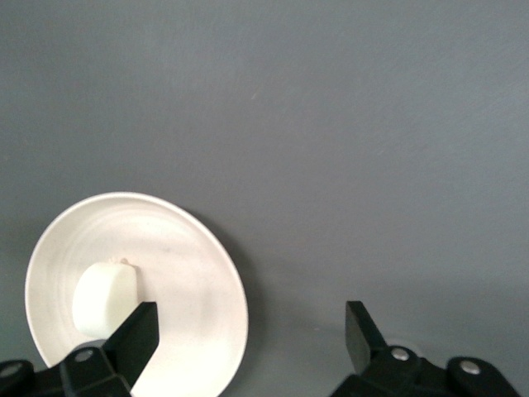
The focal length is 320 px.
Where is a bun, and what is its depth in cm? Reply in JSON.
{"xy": [102, 298], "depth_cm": 25.1}
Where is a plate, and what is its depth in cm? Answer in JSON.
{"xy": [194, 272], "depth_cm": 27.2}
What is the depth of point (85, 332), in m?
0.26
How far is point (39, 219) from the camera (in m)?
0.30
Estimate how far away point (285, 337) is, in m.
0.28
